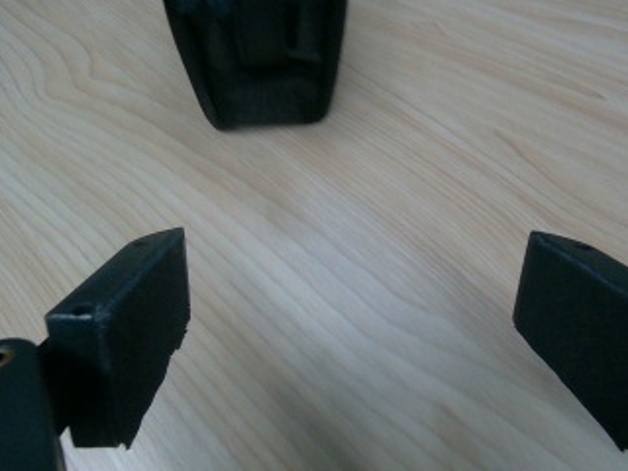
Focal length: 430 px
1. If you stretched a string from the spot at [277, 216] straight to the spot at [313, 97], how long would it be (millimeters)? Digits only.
59
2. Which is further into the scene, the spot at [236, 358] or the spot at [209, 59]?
spot at [209, 59]
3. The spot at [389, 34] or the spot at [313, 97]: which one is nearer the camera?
spot at [313, 97]
